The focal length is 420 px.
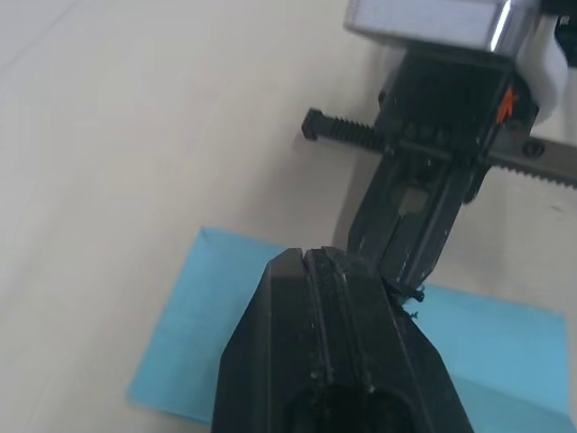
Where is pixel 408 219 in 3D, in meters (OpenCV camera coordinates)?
(0.038, 0.001, 0.135)

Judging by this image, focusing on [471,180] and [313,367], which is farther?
[471,180]

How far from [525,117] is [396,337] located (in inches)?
4.98

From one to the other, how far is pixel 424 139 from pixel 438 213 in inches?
1.05

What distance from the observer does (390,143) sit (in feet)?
0.475

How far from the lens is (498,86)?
0.130 metres

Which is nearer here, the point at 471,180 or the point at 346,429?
the point at 346,429

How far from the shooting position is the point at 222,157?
0.695 ft

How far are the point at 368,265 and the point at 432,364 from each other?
0.068ft

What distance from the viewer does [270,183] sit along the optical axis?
0.659 ft

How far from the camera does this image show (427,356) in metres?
0.063

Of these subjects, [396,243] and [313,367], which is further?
[396,243]

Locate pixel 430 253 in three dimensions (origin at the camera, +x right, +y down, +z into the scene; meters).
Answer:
(0.045, 0.012, 0.134)

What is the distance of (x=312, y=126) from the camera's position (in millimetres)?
178

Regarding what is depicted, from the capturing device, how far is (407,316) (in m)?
0.067

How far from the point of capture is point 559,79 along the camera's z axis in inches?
5.91

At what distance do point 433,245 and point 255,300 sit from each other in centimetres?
8.0

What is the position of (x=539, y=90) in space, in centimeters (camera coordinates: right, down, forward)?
(8.8, -4.4, 14.9)

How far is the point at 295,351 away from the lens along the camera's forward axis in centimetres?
5.9

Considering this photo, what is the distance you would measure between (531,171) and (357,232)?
6.0cm

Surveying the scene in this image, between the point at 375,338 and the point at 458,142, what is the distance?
3.88 inches
